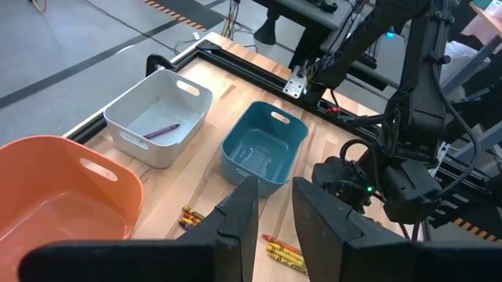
Q: How far does the camera sit from the yellow crayon near [276, 257]?
A: Roughly 17.3in.
Q: In the gripper's own coordinates, how far up or down is the yellow crayon near [276, 257] from its approach axis?
A: Down by 11.1in.
